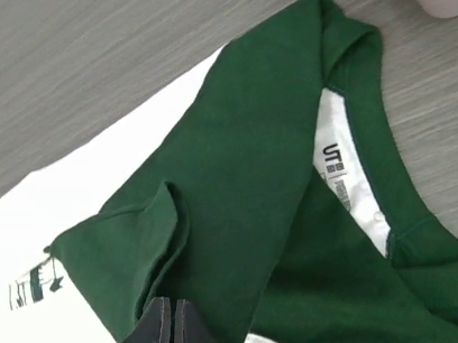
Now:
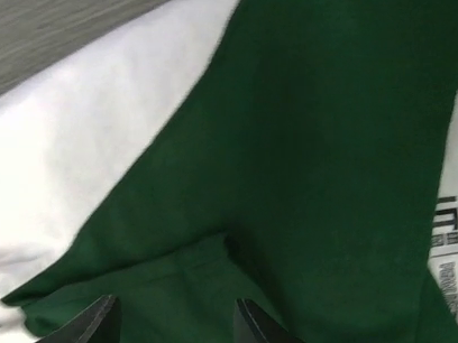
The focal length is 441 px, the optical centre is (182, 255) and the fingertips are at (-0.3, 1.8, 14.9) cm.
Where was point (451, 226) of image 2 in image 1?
[337, 160]
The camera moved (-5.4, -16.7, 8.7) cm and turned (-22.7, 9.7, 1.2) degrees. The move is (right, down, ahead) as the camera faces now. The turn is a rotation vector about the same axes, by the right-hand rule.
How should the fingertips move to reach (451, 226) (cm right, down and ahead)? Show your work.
Same point in image 1: (337, 160)
Lens distortion: small
Corrected for the turn = (337, 160) rotated by (22.7, -9.7, -1.2) degrees = (273, -45)
Disparity in y = -45 − 226 = -271 px
Pixels from centre = -45 − 255 = -300 px
Depth = (focal length × move down − pixels from centre × move ahead) / disparity = (441 × (-16.7) − (-300) × 8.7) / (-271) = (-7364.7 − (-2610)) / (-271) = -4754.7 / (-271) = 17.5 cm
Right of the camera = (x − centre x) × depth / focal length = (451 − 182) × 17.5 / 441 = 10.7 cm
Down from the camera = (y − centre y) × depth / focal length = (226 − 255) × 17.5 / 441 = -1.2 cm
From the fingertips = (right, down, depth) − fingertips = (10.7, -1.2, 17.5) − (-0.3, 1.8, 14.9) = (11.0, -3.0, 2.6) cm
Would closing now pinch that exact spot? no
